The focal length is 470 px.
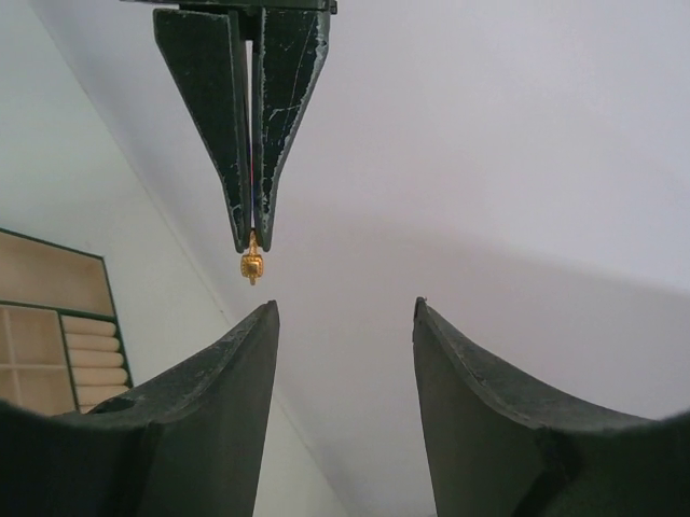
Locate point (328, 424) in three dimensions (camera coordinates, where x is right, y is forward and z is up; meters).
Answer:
(-0.027, 0.764, -0.274)

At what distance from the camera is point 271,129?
0.15m

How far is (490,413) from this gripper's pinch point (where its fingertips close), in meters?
0.08

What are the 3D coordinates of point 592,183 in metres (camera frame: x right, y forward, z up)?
(0.333, 0.619, 0.101)

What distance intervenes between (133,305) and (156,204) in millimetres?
201

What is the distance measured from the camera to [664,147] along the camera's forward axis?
592 millimetres

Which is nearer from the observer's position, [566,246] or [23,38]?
[23,38]

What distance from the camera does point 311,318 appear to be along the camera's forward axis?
2.336 feet

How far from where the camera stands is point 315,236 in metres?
0.68

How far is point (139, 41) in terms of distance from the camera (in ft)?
2.01

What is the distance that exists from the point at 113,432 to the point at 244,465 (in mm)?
61

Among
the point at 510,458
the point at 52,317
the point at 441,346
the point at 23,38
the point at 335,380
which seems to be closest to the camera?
the point at 510,458

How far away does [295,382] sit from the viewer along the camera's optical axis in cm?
74.3

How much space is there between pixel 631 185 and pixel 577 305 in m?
0.18

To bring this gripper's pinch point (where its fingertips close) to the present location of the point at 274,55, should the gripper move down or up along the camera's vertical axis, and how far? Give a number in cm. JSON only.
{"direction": "up", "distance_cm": 7.9}

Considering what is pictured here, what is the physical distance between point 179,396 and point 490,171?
2.014 ft

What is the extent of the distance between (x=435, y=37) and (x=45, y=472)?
0.64 m

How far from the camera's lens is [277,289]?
0.70 m

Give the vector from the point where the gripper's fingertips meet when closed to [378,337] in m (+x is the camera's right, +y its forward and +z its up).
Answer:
(0.053, 0.568, -0.105)

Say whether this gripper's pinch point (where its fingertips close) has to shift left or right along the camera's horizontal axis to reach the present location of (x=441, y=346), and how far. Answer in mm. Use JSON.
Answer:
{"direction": "right", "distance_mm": 22}

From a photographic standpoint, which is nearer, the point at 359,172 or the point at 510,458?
the point at 510,458

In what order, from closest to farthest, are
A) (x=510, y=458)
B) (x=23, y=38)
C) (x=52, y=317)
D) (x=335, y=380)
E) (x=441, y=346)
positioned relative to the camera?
(x=510, y=458), (x=441, y=346), (x=52, y=317), (x=23, y=38), (x=335, y=380)

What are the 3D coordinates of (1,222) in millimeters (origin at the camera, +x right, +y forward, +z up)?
(-294, 398, 31)

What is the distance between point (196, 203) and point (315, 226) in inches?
6.82

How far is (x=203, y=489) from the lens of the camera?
0.07 metres

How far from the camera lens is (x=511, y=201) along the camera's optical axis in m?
0.64

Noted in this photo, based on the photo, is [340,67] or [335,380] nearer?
[340,67]
